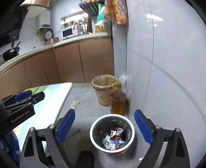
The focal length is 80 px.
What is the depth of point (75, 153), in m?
0.45
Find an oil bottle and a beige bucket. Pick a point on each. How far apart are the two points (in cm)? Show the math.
Oil bottle: at (117, 103), depth ~ 67.9 cm
Beige bucket: at (103, 90), depth ~ 77.3 cm
Difference across the image ~ 17.0 cm
Depth difference = 77.3 - 67.9 = 9.4 cm
Total distance = sqrt(difference across the image**2 + depth difference**2) = sqrt(17.0**2 + 9.4**2) = 19.4 cm
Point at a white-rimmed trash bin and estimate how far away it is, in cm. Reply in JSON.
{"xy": [94, 124], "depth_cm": 43.6}
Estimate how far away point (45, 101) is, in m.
0.33
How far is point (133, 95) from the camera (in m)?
0.60
